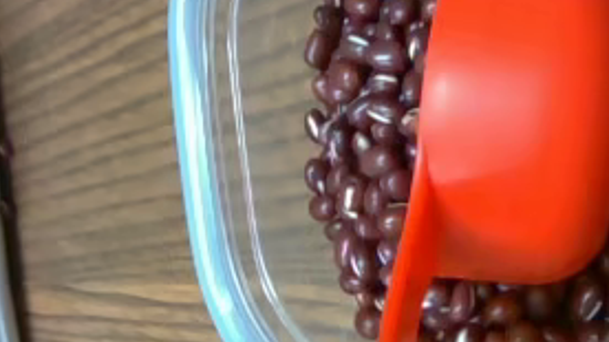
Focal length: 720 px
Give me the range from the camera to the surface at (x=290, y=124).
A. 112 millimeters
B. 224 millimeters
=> B. 224 millimeters
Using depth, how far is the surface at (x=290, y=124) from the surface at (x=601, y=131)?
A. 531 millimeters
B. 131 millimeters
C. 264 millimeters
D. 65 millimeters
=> B. 131 millimeters
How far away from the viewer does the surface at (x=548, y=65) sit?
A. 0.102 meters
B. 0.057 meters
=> A. 0.102 meters
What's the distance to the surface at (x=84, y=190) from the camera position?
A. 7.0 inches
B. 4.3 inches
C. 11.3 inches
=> C. 11.3 inches
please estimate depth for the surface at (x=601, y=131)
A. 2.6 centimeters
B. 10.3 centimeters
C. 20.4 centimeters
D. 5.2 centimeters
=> B. 10.3 centimeters
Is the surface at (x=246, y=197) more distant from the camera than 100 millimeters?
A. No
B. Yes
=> B. Yes
